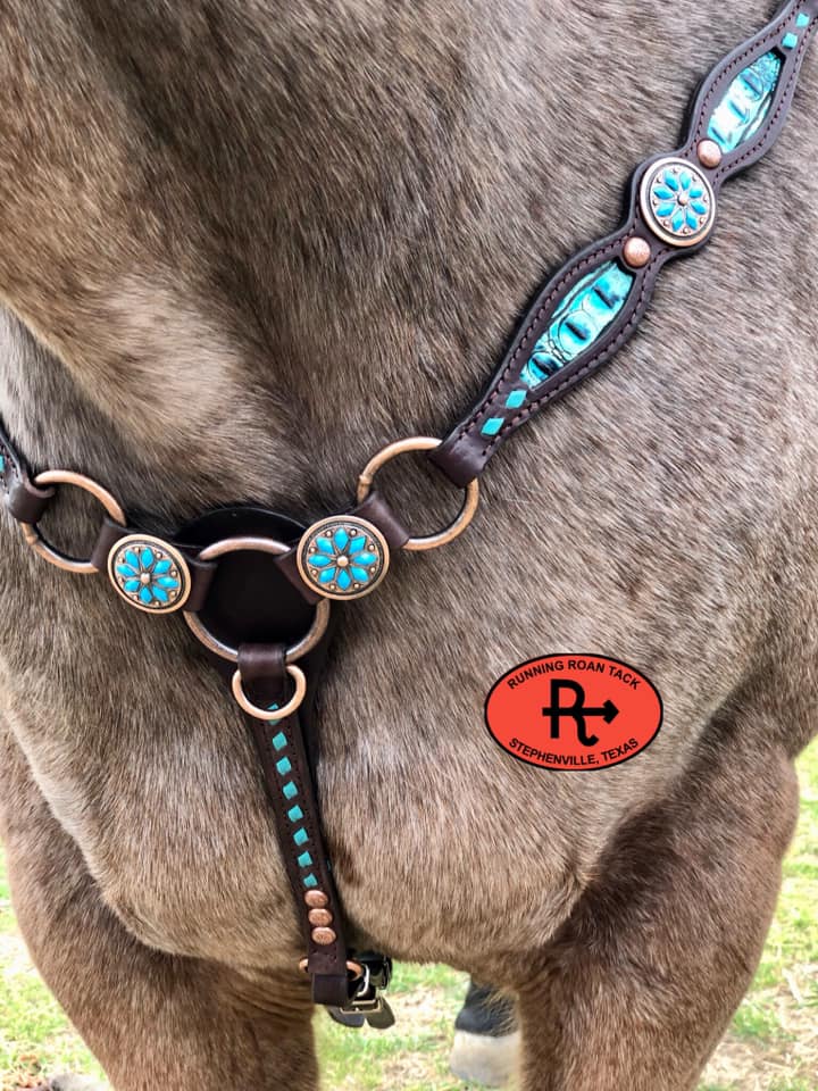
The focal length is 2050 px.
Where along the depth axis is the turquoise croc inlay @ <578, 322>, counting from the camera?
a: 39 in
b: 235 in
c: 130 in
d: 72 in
a
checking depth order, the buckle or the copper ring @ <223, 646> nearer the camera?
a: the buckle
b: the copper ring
b
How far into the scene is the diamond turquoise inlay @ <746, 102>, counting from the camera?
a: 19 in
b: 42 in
b
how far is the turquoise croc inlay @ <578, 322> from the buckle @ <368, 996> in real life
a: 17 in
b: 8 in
a
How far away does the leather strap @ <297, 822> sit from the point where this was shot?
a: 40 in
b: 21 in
a
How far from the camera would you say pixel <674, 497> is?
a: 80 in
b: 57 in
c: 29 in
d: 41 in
d
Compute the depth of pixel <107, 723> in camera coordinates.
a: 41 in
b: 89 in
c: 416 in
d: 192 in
a
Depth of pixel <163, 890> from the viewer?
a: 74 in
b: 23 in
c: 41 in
c
